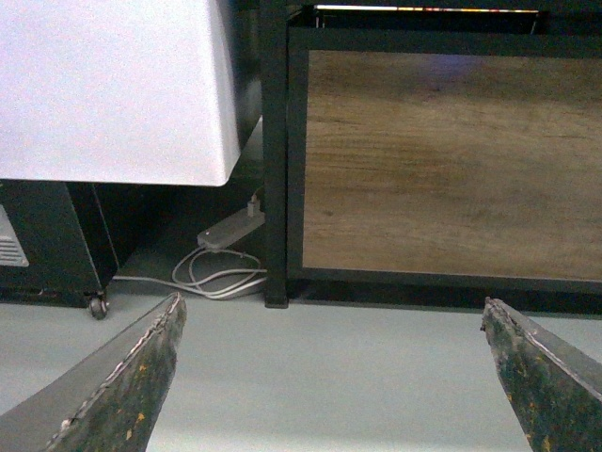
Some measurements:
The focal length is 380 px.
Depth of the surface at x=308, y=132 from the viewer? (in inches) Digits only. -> 24.6
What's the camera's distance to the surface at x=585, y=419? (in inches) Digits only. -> 2.7
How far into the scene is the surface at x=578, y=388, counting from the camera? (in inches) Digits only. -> 2.7
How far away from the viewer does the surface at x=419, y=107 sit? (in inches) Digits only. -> 23.2
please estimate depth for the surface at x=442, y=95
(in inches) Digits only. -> 22.8
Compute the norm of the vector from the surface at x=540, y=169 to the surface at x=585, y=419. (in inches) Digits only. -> 26.7
